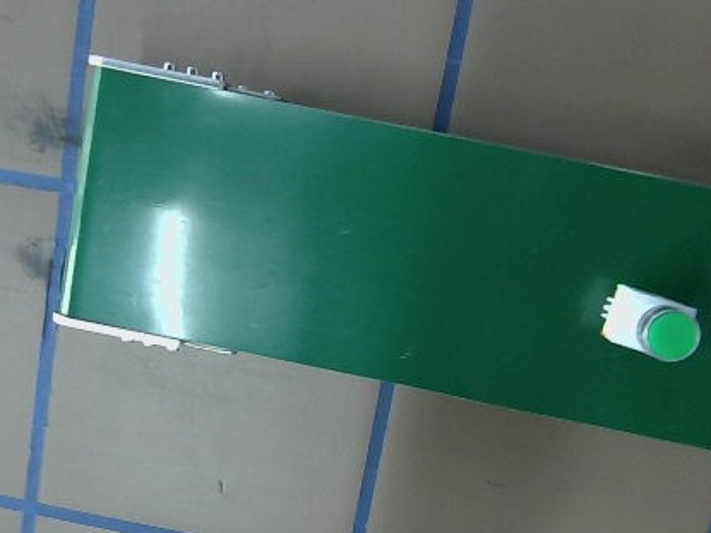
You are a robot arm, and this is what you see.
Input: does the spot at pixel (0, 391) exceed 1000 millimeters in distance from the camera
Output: No
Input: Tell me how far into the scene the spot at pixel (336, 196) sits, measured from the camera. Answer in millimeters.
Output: Approximately 466 millimeters
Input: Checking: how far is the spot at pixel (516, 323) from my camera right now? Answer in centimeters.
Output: Approximately 47.2 centimeters
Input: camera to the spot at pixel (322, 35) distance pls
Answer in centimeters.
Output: Approximately 52.4 centimeters
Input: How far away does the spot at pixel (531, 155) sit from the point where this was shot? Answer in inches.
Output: Approximately 18.2 inches
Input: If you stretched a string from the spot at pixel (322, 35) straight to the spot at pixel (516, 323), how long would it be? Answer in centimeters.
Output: Approximately 22.3 centimeters
